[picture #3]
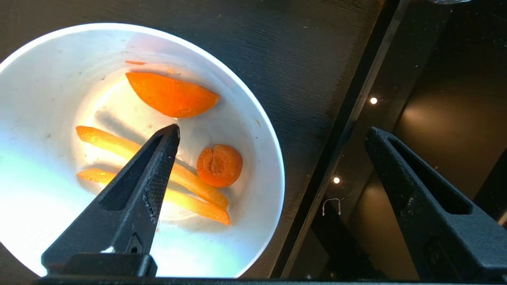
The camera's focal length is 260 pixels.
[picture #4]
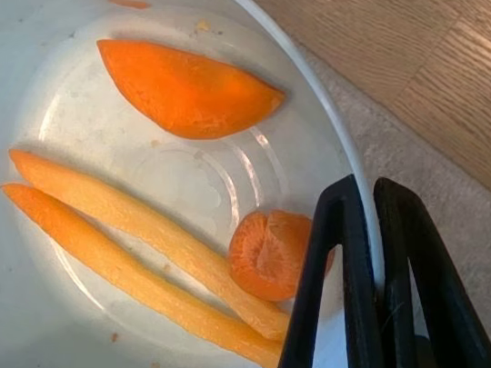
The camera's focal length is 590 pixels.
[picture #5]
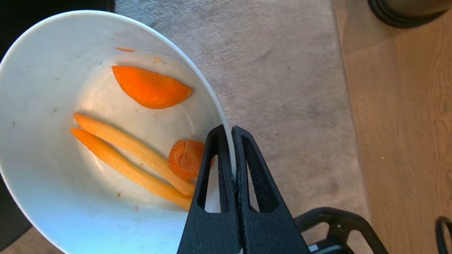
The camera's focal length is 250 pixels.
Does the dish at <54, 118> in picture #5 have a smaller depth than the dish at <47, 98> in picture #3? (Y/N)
N.
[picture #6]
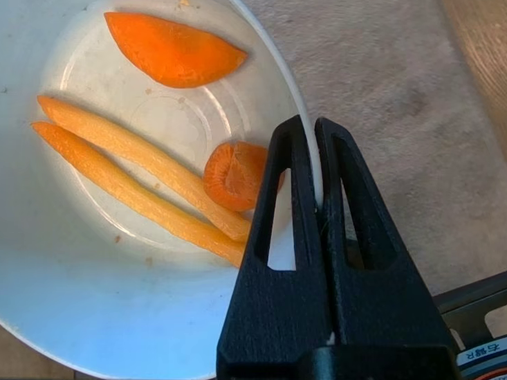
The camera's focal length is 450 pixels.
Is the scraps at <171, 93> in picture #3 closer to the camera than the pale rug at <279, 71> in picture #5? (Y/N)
Y.
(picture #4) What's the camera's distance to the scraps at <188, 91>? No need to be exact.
Around 5 inches.
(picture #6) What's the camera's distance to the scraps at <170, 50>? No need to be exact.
Around 5 inches.
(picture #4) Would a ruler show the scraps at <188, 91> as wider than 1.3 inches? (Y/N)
N.
